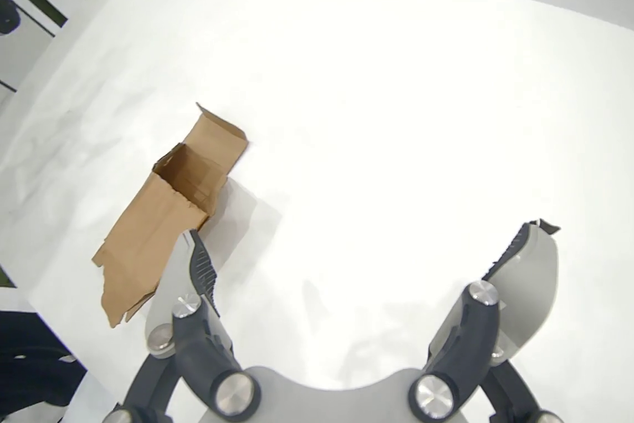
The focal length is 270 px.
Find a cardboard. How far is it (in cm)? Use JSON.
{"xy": [175, 200], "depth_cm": 24.3}
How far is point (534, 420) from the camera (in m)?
0.063
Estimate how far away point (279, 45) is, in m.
0.339
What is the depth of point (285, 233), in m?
0.276
